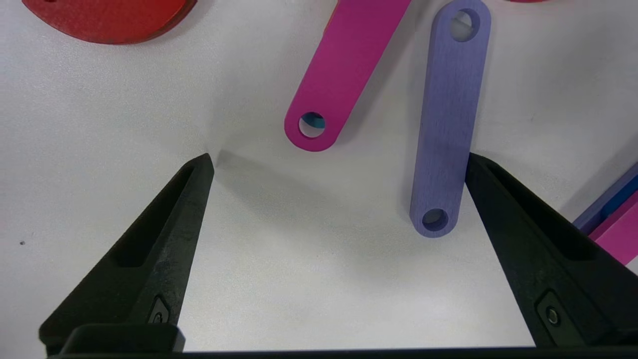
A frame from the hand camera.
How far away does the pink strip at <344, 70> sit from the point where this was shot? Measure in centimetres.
10.9cm
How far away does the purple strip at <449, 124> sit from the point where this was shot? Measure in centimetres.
11.7cm
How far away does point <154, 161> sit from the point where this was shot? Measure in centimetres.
12.8cm
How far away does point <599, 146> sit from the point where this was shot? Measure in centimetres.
12.6cm
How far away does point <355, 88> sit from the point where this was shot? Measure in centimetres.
11.1cm
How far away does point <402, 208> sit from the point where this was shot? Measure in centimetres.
13.5cm
